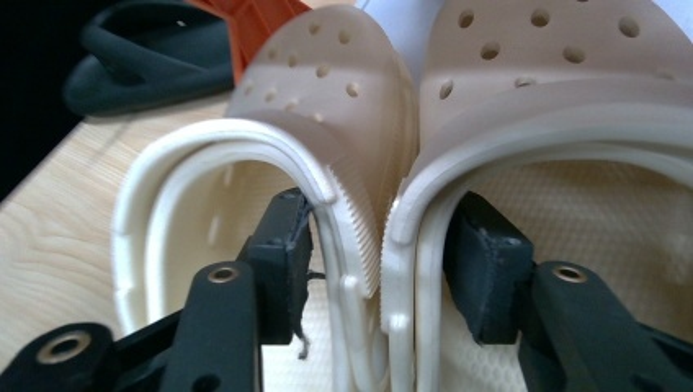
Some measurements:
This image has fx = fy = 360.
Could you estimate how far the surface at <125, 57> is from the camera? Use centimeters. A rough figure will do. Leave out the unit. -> 33
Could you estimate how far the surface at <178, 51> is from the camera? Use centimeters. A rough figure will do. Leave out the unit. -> 34
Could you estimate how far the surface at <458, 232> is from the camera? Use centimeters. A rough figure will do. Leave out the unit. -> 9
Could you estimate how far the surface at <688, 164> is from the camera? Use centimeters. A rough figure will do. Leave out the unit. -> 7
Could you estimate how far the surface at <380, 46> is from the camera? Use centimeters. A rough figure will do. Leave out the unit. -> 15
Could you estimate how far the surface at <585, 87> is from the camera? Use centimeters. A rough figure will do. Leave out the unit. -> 7
